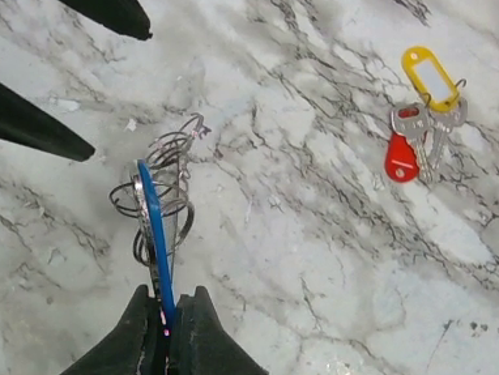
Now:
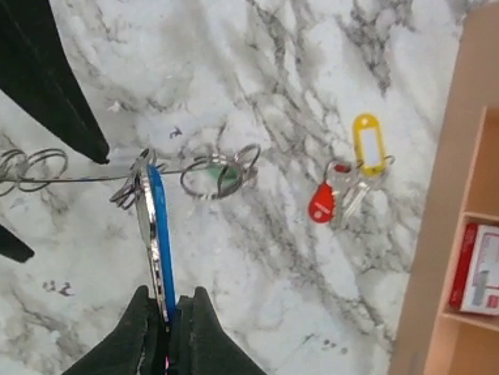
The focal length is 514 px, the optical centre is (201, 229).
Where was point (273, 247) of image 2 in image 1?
[360, 226]
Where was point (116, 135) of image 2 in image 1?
[140, 151]
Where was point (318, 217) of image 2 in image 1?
[401, 176]
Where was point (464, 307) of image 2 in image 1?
out of view
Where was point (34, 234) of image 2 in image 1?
[80, 285]
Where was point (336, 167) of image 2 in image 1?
[400, 114]
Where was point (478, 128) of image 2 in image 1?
out of view
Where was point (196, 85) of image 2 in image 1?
[211, 77]
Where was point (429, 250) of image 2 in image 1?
out of view
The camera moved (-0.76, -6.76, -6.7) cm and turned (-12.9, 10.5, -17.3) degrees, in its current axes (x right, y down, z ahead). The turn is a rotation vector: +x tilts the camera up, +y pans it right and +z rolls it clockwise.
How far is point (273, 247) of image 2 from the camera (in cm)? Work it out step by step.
Match in image 1: (360, 226)
Lens distortion: small
With the camera's turn undone = (360, 226) rotated by (12.9, -10.5, 17.3) degrees = (275, 145)
Disparity in y = 145 - 247 = -102 px
Pixels from centre = 145 - 229 = -84 px
Depth = (focal length * move down - pixels from centre * move ahead) / disparity = (514 * (-6.76) - (-84) * (-6.7)) / (-102) = (-3474.64 - 562.8) / (-102) = -4037.44 / (-102) = 39.6 cm
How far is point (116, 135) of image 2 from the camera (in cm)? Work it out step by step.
Match in image 1: (140, 151)
Lens distortion: small
With the camera's turn undone = (140, 151) rotated by (12.9, -10.5, 17.3) degrees = (83, -9)
Disparity in y = -9 - 135 = -144 px
Pixels from centre = -9 - 229 = -238 px
Depth = (focal length * move down - pixels from centre * move ahead) / disparity = (514 * (-6.76) - (-238) * (-6.7)) / (-144) = (-3474.64 - 1594.6) / (-144) = -5069.24 / (-144) = 35.2 cm
